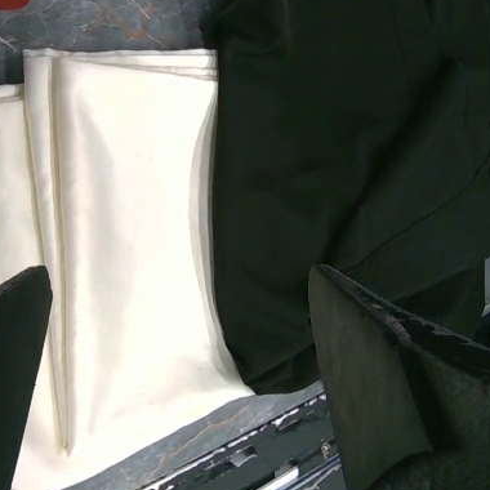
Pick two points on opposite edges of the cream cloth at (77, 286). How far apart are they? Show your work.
True span ≈ 24.9 cm
Opposite edges: (40, 52), (106, 467)
Span in the image = √((106 - 40)² + (467 - 52)²) = 420 px
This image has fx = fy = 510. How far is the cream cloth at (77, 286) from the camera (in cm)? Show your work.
Distance = focal length · true span / span in the image = 510 · 24.9 / 420 = 30.2 cm
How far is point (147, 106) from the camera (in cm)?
29.9
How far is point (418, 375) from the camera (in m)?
0.08
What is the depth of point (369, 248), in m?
0.37
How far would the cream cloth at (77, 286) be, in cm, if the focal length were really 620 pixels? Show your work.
Distance = focal length · true span / span in the image = 620 · 24.9 / 420 = 36.8 cm
